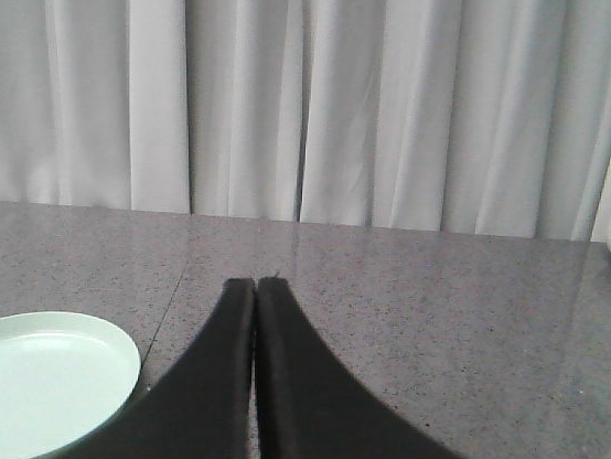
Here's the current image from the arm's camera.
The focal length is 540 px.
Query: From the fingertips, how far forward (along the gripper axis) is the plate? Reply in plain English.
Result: 0.24 m.
